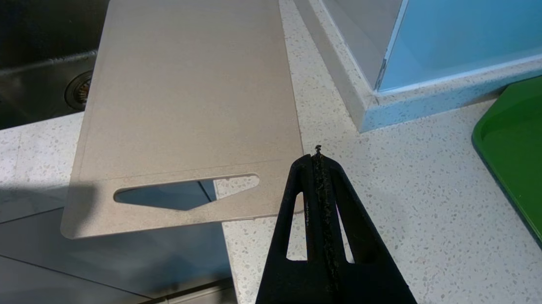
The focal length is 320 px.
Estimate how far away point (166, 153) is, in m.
0.315
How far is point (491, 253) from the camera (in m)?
0.279
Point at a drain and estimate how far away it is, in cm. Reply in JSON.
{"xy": [76, 93], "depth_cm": 66.0}
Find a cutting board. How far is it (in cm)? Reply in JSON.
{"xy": [191, 112], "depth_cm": 33.4}
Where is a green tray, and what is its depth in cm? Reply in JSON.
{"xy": [534, 133], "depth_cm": 34.2}
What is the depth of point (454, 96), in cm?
33.6
